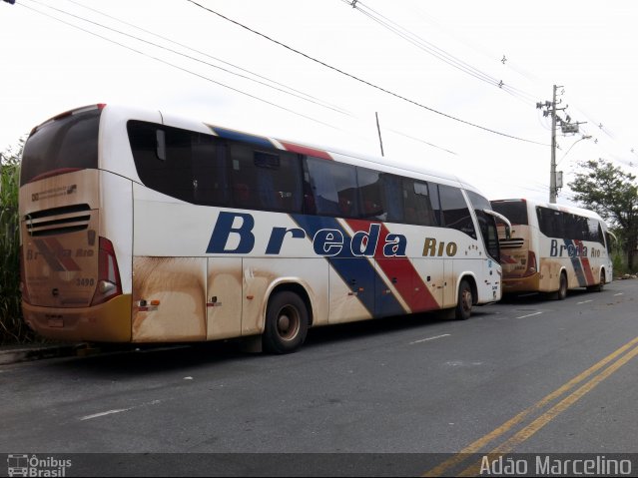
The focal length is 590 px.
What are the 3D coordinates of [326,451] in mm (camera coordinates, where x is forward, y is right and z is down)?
(4566, 62, 1658)

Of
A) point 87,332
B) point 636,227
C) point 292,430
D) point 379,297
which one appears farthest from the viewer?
point 636,227

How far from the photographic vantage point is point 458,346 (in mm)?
9916

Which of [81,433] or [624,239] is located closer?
[81,433]

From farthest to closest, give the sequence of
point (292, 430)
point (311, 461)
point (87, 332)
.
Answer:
1. point (87, 332)
2. point (292, 430)
3. point (311, 461)

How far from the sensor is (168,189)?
7600mm

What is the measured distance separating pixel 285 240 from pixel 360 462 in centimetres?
524

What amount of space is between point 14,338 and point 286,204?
16.4 ft

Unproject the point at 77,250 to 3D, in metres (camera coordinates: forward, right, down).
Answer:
(7.32, -3.02, 0.15)

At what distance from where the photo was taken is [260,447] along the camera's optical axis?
4671mm

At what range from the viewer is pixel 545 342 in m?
10.2

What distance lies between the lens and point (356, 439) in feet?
16.0

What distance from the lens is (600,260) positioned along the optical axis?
988 inches

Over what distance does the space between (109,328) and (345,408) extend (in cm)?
308

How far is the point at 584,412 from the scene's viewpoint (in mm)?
5733

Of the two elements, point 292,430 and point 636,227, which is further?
point 636,227

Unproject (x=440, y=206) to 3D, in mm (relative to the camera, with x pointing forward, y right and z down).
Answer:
(13510, 2810, -760)

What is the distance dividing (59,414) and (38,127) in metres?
4.42

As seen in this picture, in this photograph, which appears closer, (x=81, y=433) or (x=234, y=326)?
(x=81, y=433)

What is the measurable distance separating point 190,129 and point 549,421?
5609mm

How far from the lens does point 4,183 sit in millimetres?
10277

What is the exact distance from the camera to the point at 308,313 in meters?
9.77

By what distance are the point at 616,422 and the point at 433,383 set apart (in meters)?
2.13
